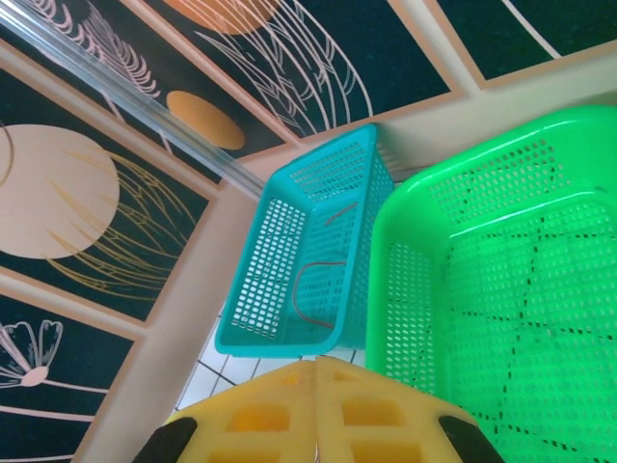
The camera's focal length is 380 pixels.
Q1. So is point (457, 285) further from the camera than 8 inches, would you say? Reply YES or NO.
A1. YES

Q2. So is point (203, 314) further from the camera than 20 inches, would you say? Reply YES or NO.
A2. YES

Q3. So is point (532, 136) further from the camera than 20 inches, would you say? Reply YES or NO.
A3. NO

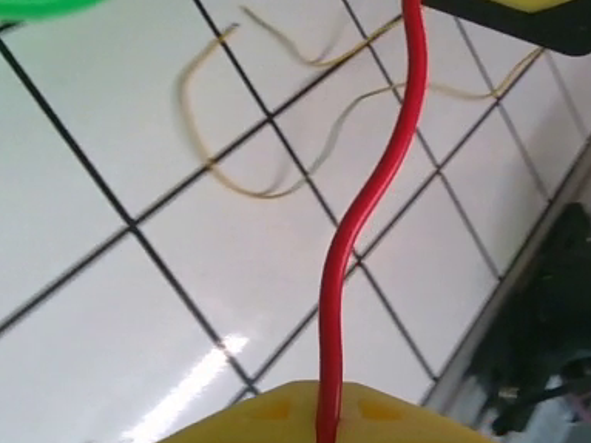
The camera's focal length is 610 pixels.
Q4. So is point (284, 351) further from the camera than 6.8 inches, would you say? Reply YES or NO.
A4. YES

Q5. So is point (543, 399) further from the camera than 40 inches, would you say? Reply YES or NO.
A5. NO

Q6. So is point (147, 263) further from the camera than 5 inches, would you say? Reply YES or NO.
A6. YES

